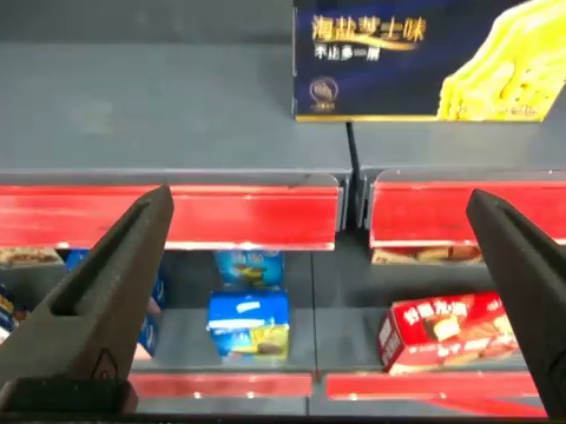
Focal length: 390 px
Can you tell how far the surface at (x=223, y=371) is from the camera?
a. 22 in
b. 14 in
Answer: a. 22 in
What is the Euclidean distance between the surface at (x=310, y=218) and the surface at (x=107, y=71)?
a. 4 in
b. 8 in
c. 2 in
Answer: b. 8 in
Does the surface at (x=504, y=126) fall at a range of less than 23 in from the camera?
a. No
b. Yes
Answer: b. Yes
